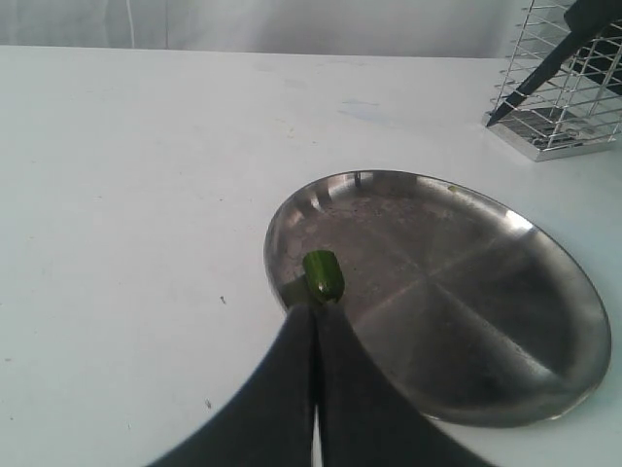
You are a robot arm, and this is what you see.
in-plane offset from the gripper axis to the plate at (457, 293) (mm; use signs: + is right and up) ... [110, -113]
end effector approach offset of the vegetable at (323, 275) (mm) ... 192
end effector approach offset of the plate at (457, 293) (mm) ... 218
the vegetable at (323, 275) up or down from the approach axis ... down
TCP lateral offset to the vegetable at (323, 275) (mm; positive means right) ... 7
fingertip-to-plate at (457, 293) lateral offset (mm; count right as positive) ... 110
